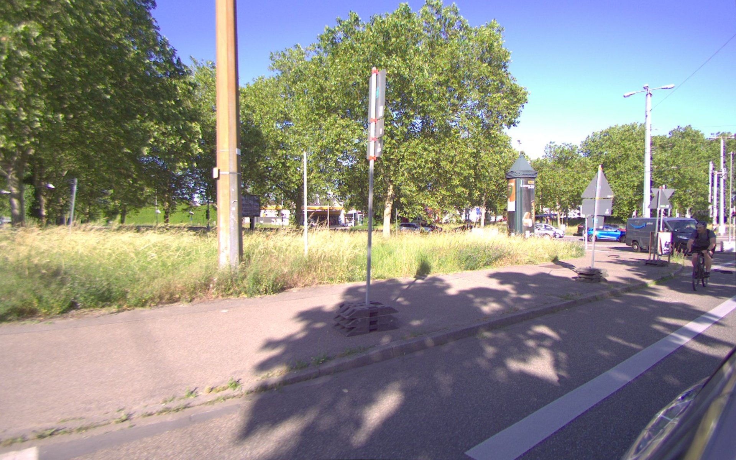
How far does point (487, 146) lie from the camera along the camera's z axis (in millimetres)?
28295

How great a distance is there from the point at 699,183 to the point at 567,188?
78.5 feet

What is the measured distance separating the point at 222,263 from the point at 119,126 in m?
11.6

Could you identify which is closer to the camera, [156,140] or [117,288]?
[117,288]

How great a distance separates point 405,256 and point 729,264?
14.4 metres

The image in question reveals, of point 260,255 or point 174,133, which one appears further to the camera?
point 174,133

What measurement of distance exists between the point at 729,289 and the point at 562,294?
500 centimetres

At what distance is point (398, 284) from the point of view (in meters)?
8.51

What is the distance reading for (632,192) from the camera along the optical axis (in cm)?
6870

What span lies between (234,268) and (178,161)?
457 inches

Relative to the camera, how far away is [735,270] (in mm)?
13345

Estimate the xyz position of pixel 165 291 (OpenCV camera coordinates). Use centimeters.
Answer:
(-337, 108, 649)

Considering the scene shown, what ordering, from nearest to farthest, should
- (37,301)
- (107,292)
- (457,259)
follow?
1. (37,301)
2. (107,292)
3. (457,259)

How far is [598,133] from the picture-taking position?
78.2 m

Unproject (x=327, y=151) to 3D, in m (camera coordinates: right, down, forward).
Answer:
(-2.77, -5.60, 30.04)

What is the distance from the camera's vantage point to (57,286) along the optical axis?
18.3 feet

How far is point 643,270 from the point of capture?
12.1 meters

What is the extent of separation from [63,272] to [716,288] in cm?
1401

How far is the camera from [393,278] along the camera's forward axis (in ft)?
30.5

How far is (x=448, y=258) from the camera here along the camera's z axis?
38.6ft

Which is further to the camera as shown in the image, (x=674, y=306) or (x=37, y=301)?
(x=674, y=306)

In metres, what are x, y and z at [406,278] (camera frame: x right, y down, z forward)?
(1.06, 1.24, 9.31)

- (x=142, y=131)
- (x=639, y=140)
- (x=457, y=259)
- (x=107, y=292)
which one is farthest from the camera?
(x=639, y=140)
